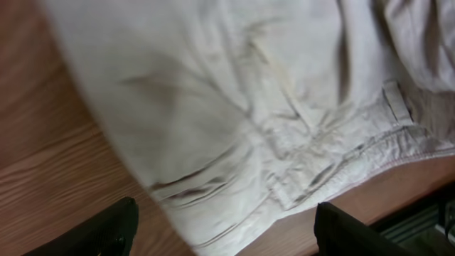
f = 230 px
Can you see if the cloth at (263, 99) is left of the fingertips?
No

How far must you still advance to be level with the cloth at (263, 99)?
About 16.7 cm

